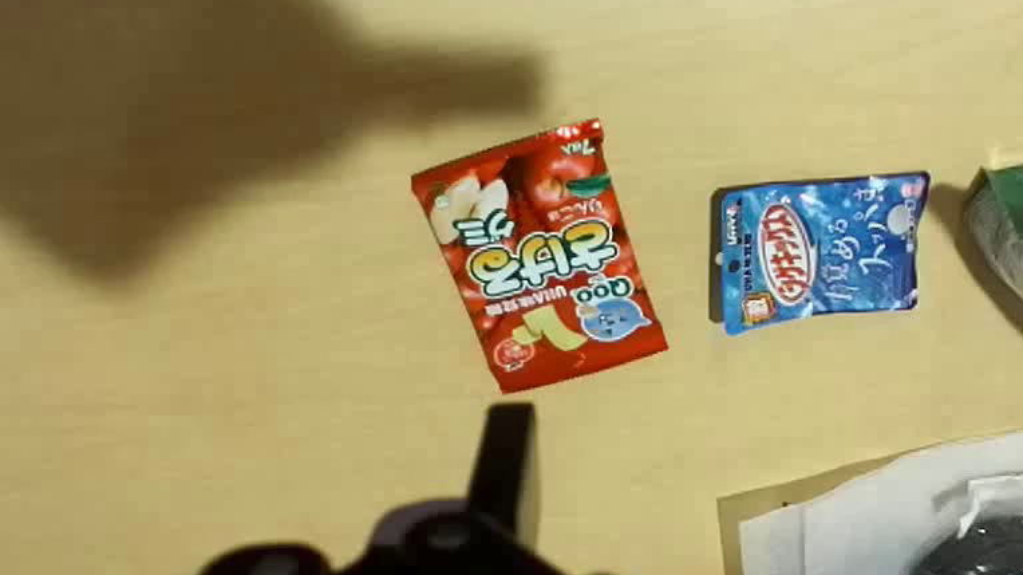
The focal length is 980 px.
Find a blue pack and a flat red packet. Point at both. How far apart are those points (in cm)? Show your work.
Blue pack: pixel (821, 251), depth: about 55.0 cm
Flat red packet: pixel (540, 255), depth: about 52.5 cm
Gap across the image: about 15.5 cm
Depth gap = 55.0 - 52.5 = 2.5 cm
Straight-line distance = sqrt(gap across the image^2 + depth gap^2) = sqrt(15.5^2 + 2.5^2) = 15.7 cm
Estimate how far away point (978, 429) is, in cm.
64.4
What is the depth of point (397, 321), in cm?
54.4
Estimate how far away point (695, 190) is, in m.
0.525
